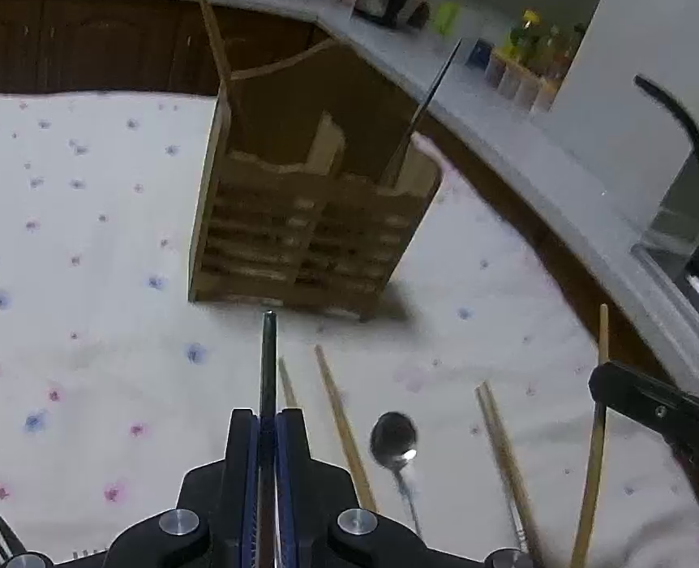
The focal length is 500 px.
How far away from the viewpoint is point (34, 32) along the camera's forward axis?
36.91 inches

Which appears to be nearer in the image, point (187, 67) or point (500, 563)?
point (500, 563)

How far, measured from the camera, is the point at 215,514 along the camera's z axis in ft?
0.254

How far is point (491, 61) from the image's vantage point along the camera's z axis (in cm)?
117.4

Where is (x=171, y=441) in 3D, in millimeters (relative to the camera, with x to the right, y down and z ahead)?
(-105, 95, 276)

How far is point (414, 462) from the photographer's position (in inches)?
13.18

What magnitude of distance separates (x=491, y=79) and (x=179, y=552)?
1304 millimetres

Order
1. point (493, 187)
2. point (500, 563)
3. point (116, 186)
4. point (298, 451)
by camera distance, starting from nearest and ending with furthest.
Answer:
point (500, 563)
point (298, 451)
point (116, 186)
point (493, 187)

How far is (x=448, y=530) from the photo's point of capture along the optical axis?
30.3cm

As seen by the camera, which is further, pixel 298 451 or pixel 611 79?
pixel 611 79

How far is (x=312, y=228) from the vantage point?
13.32 inches

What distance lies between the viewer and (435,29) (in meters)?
1.252

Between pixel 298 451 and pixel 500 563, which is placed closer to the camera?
pixel 500 563

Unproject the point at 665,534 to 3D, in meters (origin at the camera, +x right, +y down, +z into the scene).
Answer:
(0.319, 0.232, 0.369)

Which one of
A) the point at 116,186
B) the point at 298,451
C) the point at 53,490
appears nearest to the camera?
the point at 298,451

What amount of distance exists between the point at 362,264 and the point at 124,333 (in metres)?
0.181

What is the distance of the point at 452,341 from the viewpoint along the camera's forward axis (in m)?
0.448

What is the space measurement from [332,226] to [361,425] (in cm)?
13.9

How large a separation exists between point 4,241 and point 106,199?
0.355 feet

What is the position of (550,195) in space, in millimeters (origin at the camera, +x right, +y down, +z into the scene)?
(308, -134, 711)

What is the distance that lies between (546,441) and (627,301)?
26.1 cm

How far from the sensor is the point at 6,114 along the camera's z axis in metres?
0.455

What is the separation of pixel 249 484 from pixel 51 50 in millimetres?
1307
